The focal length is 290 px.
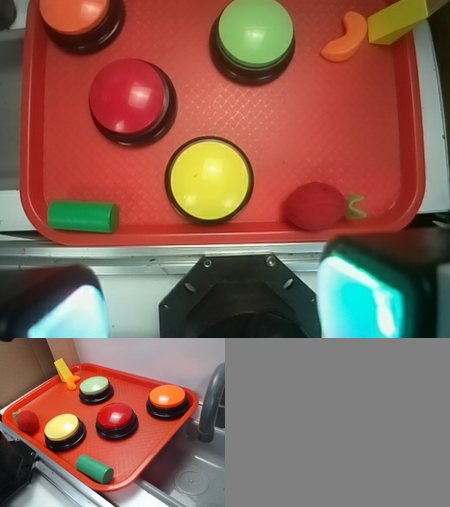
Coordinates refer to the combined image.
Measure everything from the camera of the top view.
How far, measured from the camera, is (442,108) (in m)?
0.308

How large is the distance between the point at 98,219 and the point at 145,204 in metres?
0.047

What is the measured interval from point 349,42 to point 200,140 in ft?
0.617

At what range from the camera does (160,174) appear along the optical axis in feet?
0.942

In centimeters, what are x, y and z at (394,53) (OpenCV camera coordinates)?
(18.7, -12.7, 31.0)

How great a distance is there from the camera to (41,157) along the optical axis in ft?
0.923

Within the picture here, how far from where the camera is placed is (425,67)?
12.24 inches

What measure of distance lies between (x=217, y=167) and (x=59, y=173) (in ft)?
0.546

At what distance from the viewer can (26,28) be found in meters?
0.278

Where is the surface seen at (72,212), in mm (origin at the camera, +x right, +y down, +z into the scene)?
(-144, 40, 259)

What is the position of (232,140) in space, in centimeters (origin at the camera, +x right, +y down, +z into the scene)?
(0.8, -3.0, 29.3)

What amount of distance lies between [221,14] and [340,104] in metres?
0.152

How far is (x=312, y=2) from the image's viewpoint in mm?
311

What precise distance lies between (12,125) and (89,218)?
0.458 ft

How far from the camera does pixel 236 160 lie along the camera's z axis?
0.259 meters

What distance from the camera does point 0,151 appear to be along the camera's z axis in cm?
28.4

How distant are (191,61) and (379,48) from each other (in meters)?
0.205

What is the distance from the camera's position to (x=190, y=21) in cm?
30.3
